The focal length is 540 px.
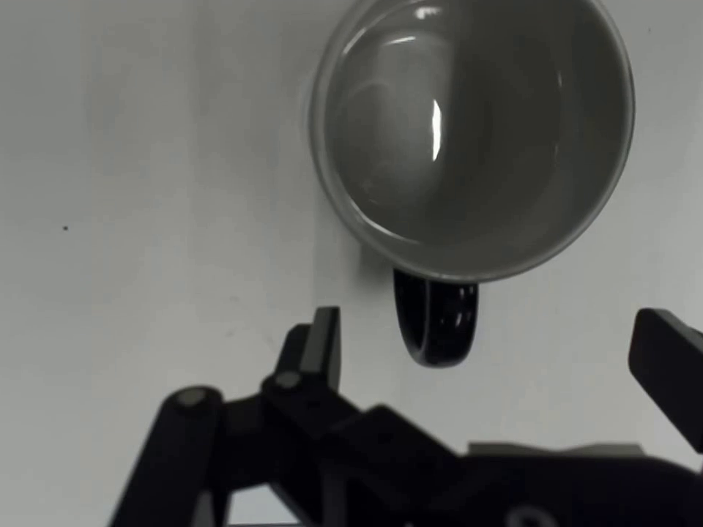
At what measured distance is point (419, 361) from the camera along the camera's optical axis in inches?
7.84

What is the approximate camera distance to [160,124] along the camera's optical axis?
226mm

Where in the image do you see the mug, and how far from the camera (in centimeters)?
(480,139), 22.4 centimeters

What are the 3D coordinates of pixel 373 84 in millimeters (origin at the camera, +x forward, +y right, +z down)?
(224, 10, -75)

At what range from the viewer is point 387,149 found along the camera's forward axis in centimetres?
23.1

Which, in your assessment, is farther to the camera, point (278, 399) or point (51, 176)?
point (51, 176)

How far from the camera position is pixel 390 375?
0.258 metres

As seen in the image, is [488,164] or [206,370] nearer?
[488,164]

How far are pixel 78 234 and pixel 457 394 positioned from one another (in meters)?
0.185

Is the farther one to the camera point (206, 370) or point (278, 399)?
point (206, 370)

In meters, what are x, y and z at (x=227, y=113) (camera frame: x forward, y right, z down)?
(0.226, -0.051, -0.062)

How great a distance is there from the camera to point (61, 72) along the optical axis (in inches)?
8.62

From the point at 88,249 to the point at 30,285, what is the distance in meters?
0.029

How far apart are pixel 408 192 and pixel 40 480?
215 millimetres

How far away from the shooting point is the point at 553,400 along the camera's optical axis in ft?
0.871

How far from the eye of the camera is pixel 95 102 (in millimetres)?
222

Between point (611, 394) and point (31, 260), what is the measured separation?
0.906ft

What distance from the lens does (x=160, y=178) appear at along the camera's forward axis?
231mm
